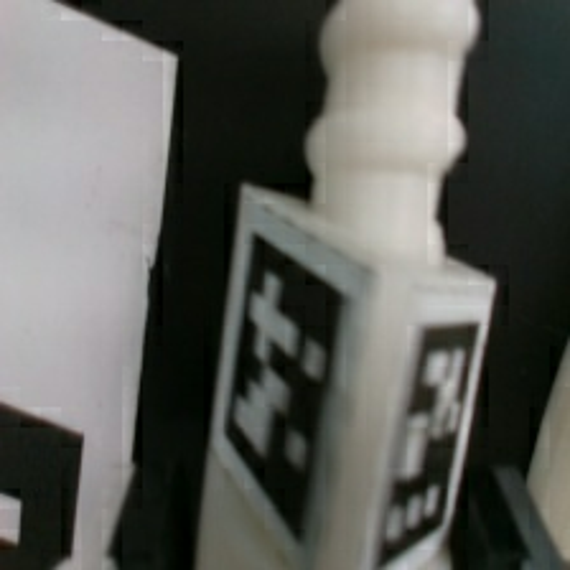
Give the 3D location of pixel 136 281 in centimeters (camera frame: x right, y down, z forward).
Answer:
(-3.3, 0.0, 8.7)

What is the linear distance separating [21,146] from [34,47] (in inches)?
0.46

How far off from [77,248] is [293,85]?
0.05m

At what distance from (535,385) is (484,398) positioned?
1.2 centimetres

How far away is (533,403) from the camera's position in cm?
9.4

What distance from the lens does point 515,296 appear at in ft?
0.30

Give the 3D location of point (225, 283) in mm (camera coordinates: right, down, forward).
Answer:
(-14, 0, 89)

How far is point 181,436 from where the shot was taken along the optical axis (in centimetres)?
9.1

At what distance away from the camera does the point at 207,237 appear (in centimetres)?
8.7

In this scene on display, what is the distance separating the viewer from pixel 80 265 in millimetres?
86

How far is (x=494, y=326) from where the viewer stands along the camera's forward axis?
92mm

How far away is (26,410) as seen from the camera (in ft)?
0.29

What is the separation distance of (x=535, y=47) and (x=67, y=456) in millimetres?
113

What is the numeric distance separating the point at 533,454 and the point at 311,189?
0.209 feet

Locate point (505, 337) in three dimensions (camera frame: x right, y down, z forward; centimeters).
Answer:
(4.9, 0.7, 9.2)

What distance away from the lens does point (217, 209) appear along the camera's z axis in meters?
0.09

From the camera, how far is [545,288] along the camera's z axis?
0.09 m
